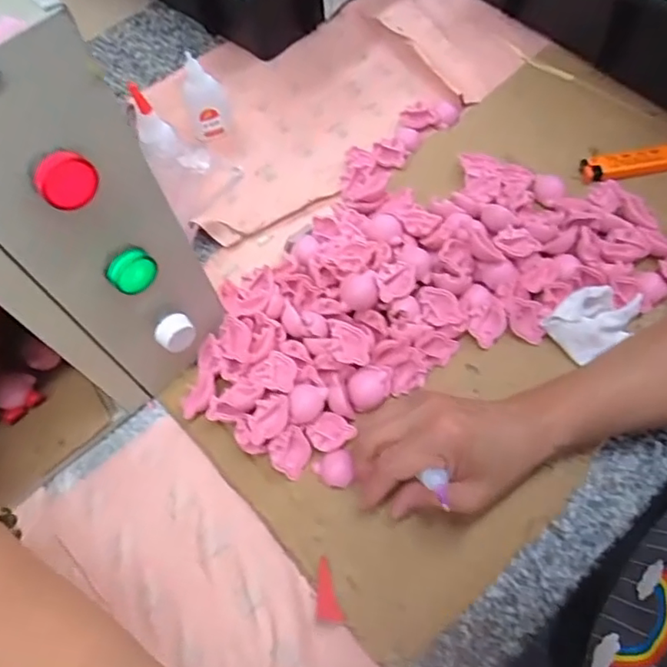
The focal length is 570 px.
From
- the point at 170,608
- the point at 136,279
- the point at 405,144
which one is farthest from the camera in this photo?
the point at 405,144

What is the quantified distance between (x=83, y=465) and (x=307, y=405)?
0.185 m

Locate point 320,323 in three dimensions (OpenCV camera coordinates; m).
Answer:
(-0.011, -0.008, 0.446)

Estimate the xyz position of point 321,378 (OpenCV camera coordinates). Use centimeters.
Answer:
(-0.9, 3.5, 43.8)

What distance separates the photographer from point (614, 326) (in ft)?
1.417

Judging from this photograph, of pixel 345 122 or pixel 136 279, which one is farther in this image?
pixel 345 122

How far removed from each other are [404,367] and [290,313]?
10.1 centimetres

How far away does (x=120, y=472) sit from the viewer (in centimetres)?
43.2

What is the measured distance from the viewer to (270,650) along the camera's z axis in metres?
0.363

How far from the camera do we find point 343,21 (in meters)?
0.669

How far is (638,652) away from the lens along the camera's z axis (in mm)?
275

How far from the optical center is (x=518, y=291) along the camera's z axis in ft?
1.509

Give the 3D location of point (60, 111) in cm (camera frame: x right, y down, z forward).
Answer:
(-12.2, -10.0, 25.4)

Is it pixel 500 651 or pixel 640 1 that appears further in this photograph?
pixel 640 1

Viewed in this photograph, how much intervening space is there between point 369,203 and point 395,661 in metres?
0.356

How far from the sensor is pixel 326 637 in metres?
0.362

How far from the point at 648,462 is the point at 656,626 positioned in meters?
0.148

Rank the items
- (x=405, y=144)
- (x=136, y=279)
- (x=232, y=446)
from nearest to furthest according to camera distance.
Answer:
(x=136, y=279)
(x=232, y=446)
(x=405, y=144)

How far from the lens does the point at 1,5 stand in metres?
0.239

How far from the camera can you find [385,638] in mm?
361

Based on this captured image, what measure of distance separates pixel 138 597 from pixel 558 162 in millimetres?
547

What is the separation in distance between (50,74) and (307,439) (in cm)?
27.3

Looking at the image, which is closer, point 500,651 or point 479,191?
point 500,651
